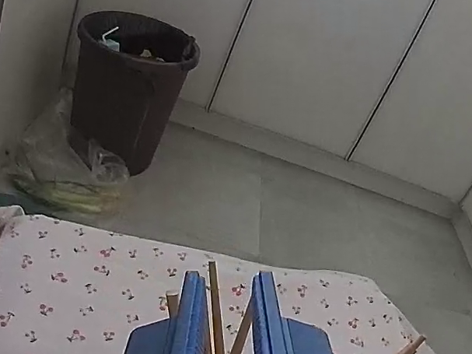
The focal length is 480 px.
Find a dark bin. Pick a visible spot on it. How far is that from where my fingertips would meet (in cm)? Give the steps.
Where the fingertips would meet: at (230, 294), depth ≈ 13.1 cm
Dark bin: at (125, 95), depth ≈ 90.7 cm
Ahead = object depth − fingertip depth = 90.7 − 13.1 = 77.6 cm
Right of the fingertips ≈ -20.5 cm
Down from the fingertips ≈ -17.8 cm
Distance = √(ahead² + right² + down²) = √(77.6² + (-20.5)² + (-17.8)²) = 82.2 cm
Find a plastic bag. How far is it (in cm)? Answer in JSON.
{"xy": [43, 169], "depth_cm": 92.0}
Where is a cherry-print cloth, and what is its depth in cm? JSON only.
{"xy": [13, 306], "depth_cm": 42.0}
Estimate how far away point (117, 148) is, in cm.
98.5
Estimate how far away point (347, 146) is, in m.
1.281
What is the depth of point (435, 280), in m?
1.152
